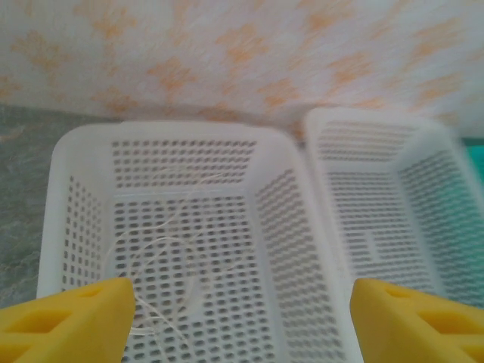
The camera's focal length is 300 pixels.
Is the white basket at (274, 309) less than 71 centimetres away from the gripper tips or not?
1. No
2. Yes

2

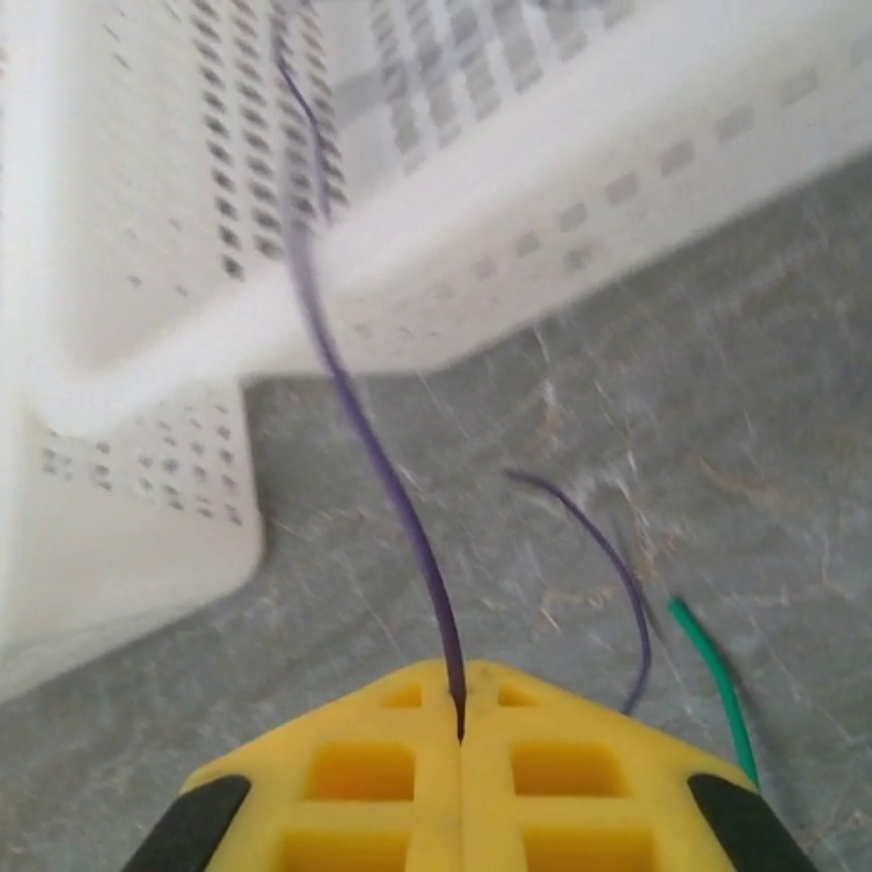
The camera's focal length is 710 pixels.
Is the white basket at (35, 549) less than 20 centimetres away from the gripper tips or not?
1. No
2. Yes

2

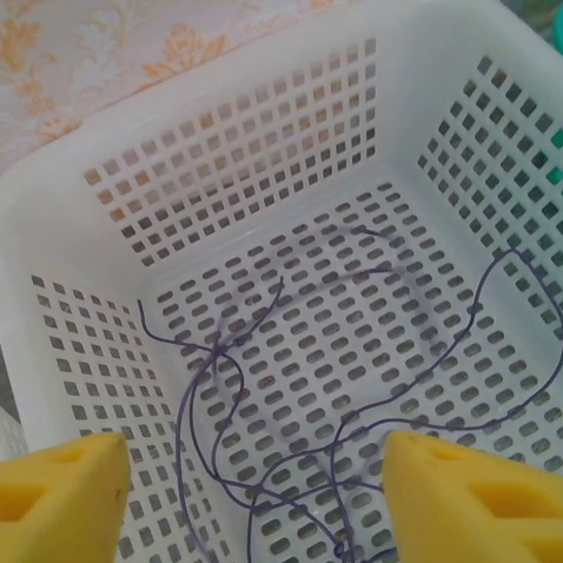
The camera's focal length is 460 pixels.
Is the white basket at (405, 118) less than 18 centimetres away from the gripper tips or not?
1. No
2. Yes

1

